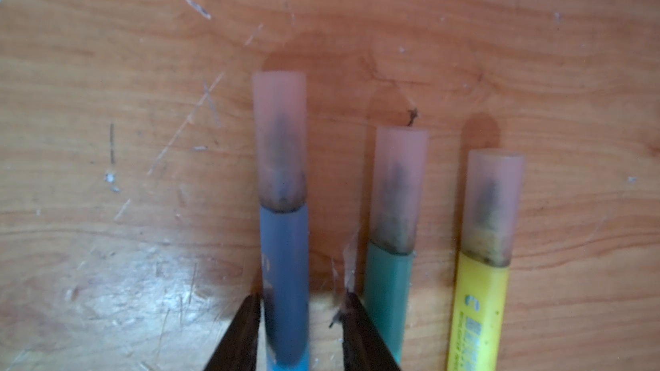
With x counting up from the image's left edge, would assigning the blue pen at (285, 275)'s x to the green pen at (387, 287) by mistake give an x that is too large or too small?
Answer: too small
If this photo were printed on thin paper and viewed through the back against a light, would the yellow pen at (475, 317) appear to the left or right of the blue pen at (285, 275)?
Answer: left
